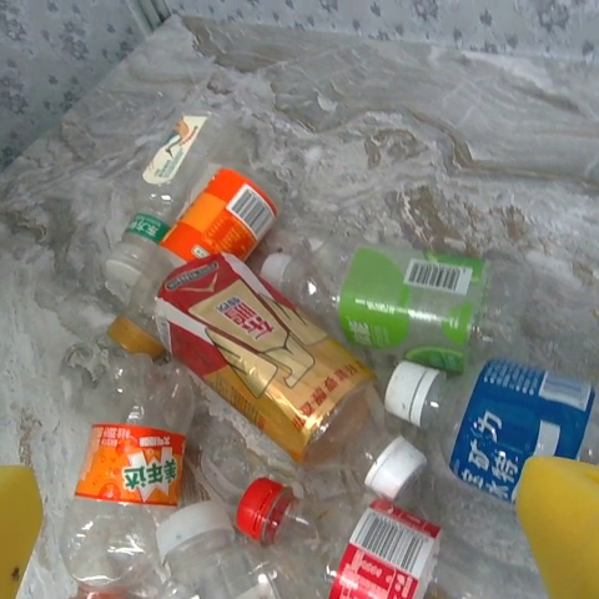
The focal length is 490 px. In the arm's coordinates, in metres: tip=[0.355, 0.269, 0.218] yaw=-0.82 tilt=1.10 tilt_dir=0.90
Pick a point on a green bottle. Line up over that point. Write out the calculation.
Green bottle: at (411, 306)
Spot straight below the gripper: (374, 572)
Gap right in the picture ≈ 0.036 m
Gap up in the picture ≈ 0.125 m
Picture right, in the arm's axes = (cos(yaw), sin(yaw)) = (cos(-0.82), sin(-0.82)) = (0.682, -0.731)
Picture up, in the arm's axes = (-sin(yaw), cos(yaw)) = (0.731, 0.682)
Move = gap right * picture right + gap up * picture up = 0.036 * (0.682, -0.731) + 0.125 * (0.731, 0.682) = (0.116, 0.059) m
New position = tip + move = (0.355, 0.269) + (0.116, 0.059) = (0.471, 0.328) m
Length of the move = sqrt(0.116^2 + 0.059^2) = 0.130 m
Lined up before the move (within 0.02 m)? 0.130 >= 0.02, so no
